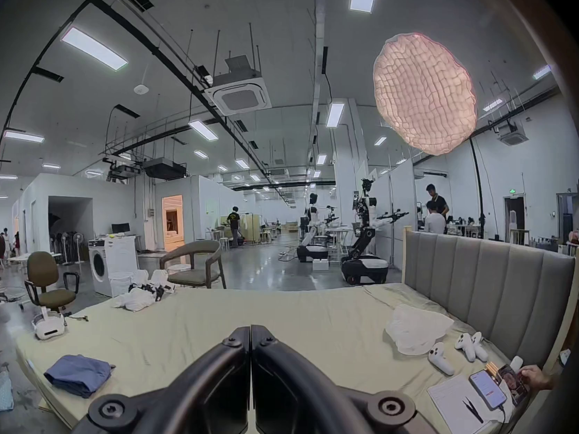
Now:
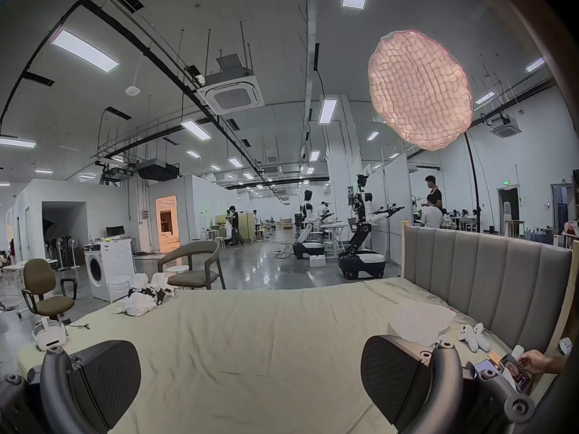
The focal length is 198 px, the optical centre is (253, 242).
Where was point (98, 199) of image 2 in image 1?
[105, 196]
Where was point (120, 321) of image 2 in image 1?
[119, 315]
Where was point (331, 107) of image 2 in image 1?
[339, 111]
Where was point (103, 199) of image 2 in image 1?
[109, 196]
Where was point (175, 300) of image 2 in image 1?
[173, 297]
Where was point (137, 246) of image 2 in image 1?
[142, 244]
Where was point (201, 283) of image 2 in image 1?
[201, 281]
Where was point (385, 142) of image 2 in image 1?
[392, 148]
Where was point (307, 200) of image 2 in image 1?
[312, 203]
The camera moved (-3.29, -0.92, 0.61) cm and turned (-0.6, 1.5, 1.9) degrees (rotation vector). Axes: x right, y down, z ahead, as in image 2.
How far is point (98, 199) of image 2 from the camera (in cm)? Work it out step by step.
Match in image 1: (105, 196)
Lens distortion: too large to triangulate
Depth by eye ~ 604.3 cm
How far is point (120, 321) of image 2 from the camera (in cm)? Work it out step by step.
Match in image 1: (119, 315)
Lens distortion: too large to triangulate
Depth by eye ~ 85.7 cm
